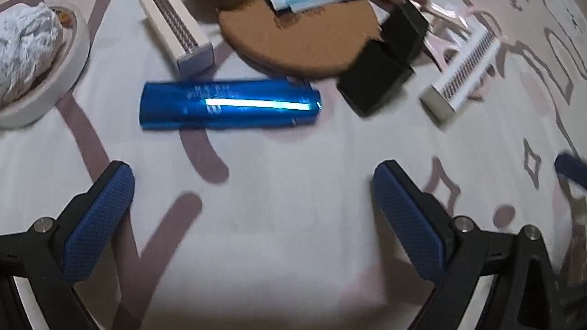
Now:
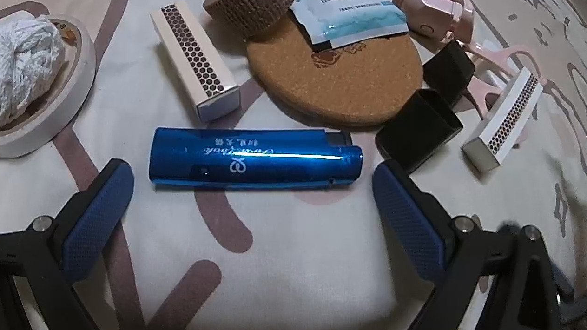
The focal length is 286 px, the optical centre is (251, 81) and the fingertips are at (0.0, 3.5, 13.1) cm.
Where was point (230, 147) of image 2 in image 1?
[207, 94]
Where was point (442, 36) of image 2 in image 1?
out of view
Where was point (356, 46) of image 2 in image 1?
[315, 10]
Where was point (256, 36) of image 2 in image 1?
[226, 6]
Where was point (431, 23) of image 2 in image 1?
out of view
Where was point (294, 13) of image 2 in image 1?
out of view
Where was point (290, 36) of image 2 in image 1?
[255, 4]
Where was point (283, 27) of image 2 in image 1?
out of view
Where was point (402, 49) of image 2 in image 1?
[359, 11]
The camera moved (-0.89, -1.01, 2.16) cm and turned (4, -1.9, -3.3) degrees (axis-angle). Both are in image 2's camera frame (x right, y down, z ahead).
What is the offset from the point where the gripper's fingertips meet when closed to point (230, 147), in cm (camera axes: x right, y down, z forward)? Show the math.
Match in image 1: (207, 94)
Lens distortion: small
Corrected for the turn = (207, 94) rotated by (-4, 1.9, 3.3) degrees = (215, 112)
Disparity in y = 112 - 147 = -35 px
Pixels from centre = 112 - 81 = 31 px
Depth = (focal length * move down - pixels from centre * move ahead) / disparity = (286 * (-1.01) - 31 * 2.16) / (-35) = (-288.86 - 66.96) / (-35) = -355.82 / (-35) = 10.2 cm
Right of the camera = (x - centre x) * depth / focal length = (230 - 251) * 10.2 / 286 = -0.7 cm
Down from the camera = (y - centre y) * depth / focal length = (147 - 81) * 10.2 / 286 = 2.4 cm
Offset = (right, down, depth) - fingertips = (-0.7, 2.4, 10.2) - (0.0, 3.5, 13.1) = (-0.7, -1.1, -2.9) cm
Would the fingertips close on that exact spot? maybe
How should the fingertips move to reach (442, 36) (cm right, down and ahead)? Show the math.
Match in image 1: out of view, so can't triangulate
Estimated depth: about 14.6 cm
Right of the camera: about 11.7 cm
Down from the camera: about -2.8 cm
Offset = (right, down, depth) - fingertips = (11.7, -2.8, 14.6) - (0.0, 3.5, 13.1) = (11.7, -6.3, 1.5) cm
Would the fingertips close on that exact spot? no
